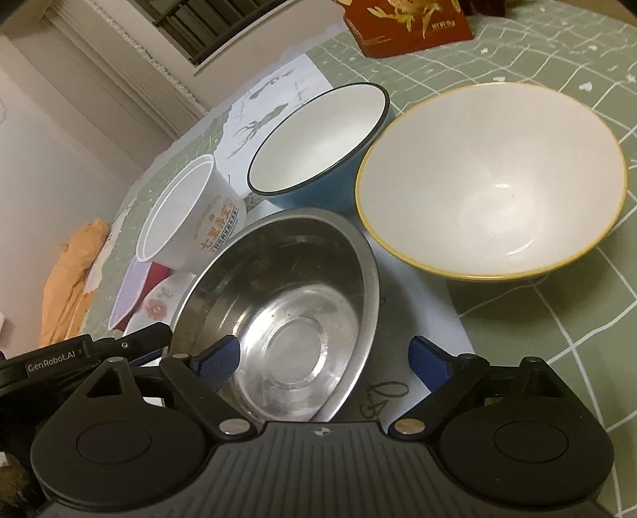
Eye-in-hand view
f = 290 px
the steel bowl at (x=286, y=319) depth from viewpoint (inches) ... 8.5
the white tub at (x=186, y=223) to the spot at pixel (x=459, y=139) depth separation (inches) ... 3.8
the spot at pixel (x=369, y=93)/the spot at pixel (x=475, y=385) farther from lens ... spot at pixel (x=369, y=93)
